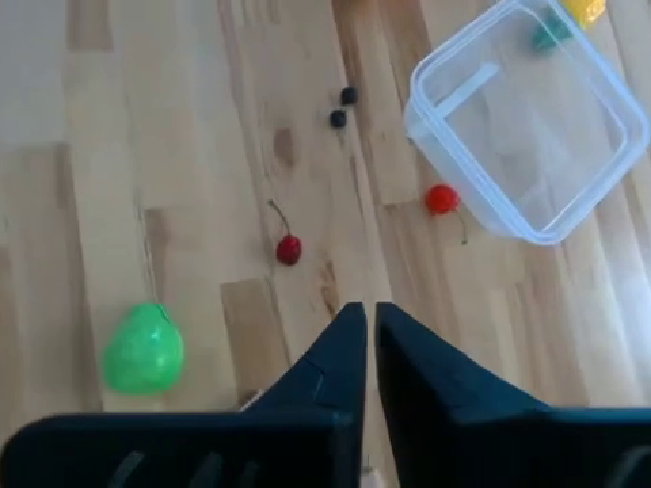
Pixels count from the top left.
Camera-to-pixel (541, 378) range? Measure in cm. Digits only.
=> 38.2
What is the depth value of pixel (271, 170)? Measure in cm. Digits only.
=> 35.3
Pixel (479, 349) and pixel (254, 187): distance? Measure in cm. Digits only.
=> 23.1
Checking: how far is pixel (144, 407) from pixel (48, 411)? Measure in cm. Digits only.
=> 6.0
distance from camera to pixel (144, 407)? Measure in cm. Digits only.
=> 30.4
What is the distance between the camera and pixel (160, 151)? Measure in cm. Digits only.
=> 33.5
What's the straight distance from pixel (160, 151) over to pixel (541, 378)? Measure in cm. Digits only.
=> 37.1
